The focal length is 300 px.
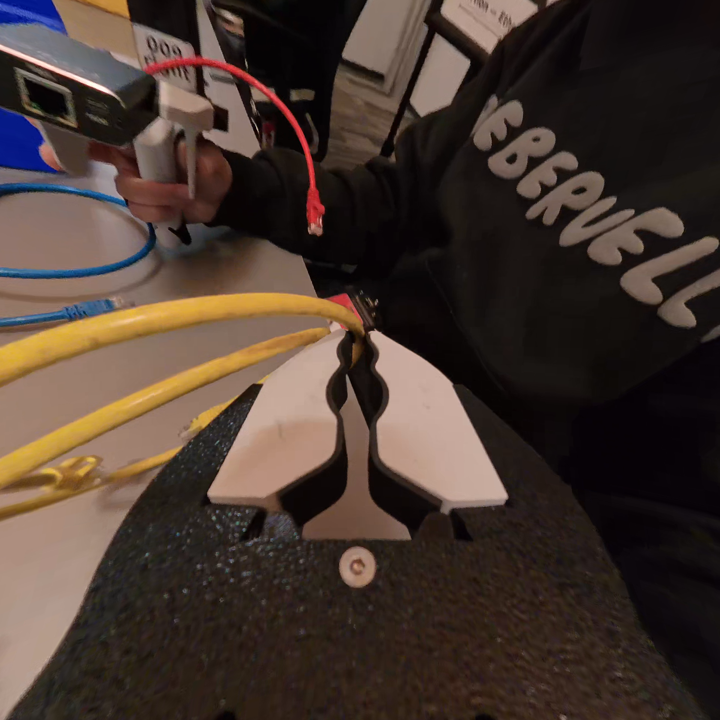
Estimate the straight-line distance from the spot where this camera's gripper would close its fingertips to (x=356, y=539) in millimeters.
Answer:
165

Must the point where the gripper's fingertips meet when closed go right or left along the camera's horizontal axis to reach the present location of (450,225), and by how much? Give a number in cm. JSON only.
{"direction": "right", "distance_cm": 9.2}

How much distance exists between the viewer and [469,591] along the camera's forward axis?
0.046 meters

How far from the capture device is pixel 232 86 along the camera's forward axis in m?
0.521

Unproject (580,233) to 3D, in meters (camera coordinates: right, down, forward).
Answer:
(0.169, -0.097, 0.232)

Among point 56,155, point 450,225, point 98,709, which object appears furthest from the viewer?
point 450,225

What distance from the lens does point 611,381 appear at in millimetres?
233

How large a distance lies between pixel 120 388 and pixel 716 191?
1.329ft

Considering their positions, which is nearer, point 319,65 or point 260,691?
point 260,691

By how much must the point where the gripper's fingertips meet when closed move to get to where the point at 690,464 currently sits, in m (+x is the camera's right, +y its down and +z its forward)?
(0.218, 0.080, 0.056)

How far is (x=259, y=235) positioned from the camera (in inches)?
13.87

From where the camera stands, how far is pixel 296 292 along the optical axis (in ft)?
1.078

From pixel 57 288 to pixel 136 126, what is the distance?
0.158m

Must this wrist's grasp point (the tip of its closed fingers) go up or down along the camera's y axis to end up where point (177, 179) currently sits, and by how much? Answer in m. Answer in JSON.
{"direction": "up", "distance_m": 0.135}

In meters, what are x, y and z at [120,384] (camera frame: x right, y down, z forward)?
(-0.174, 0.018, 0.220)

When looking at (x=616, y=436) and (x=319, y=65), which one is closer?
(x=616, y=436)

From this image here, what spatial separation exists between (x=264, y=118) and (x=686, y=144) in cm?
92.6

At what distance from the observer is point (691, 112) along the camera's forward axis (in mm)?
191

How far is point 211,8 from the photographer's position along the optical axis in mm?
706

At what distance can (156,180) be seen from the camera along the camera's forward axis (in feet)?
0.759

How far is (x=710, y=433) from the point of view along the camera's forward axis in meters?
0.191

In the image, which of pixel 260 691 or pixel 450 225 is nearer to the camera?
pixel 260 691

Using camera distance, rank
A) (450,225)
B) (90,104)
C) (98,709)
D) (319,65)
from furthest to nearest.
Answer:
1. (319,65)
2. (450,225)
3. (90,104)
4. (98,709)

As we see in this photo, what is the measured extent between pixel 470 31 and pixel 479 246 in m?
0.531

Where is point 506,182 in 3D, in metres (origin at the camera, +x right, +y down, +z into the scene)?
(0.132, -0.160, 0.273)

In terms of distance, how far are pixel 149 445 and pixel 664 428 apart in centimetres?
35.7

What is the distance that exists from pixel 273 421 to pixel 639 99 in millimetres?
314
